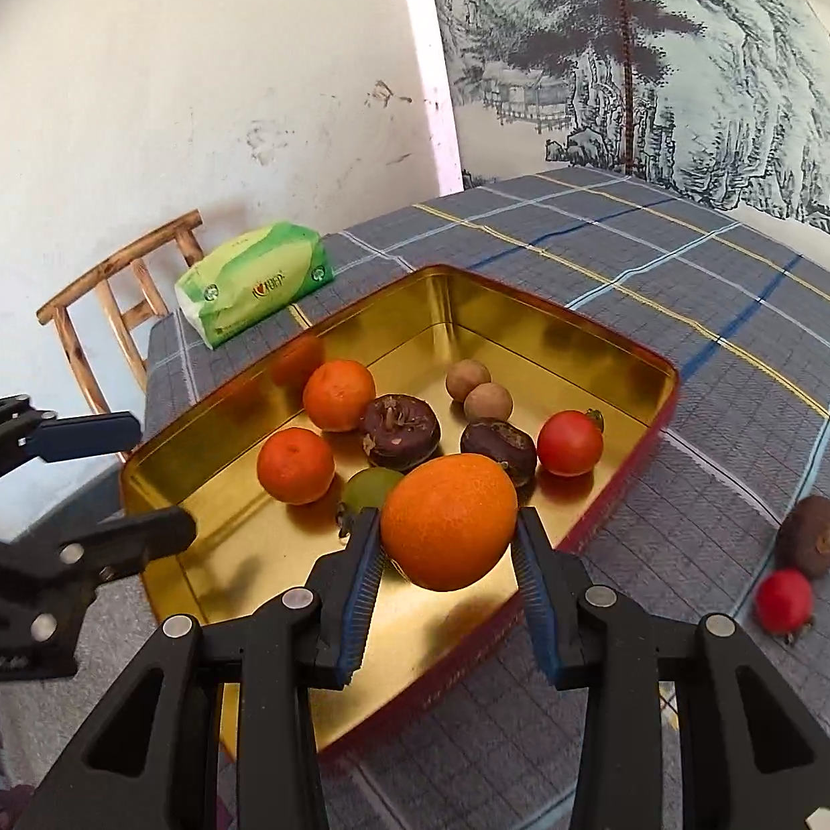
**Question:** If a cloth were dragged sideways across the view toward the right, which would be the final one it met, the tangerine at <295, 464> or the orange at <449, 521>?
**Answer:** The orange.

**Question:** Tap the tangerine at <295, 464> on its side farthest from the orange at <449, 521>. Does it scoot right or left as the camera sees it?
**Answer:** Right.

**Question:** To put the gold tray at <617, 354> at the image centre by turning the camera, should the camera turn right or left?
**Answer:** Right.

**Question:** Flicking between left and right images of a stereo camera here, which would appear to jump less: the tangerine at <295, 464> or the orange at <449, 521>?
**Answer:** The tangerine.

